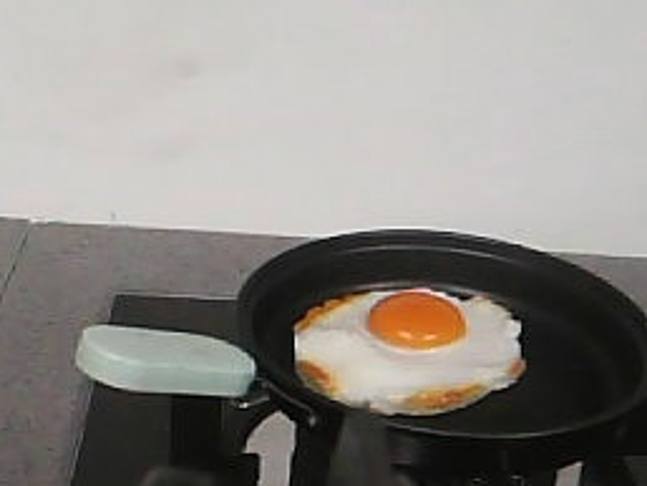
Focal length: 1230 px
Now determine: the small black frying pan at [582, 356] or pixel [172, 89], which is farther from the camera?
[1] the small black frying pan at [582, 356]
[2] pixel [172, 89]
2
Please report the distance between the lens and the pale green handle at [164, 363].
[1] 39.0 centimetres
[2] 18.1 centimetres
1
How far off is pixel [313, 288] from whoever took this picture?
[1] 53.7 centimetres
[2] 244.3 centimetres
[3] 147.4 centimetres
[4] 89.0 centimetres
1
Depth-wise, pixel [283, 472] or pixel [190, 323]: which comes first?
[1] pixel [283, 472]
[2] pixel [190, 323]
1
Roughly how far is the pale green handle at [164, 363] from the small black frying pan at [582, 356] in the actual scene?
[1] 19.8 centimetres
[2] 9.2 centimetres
1
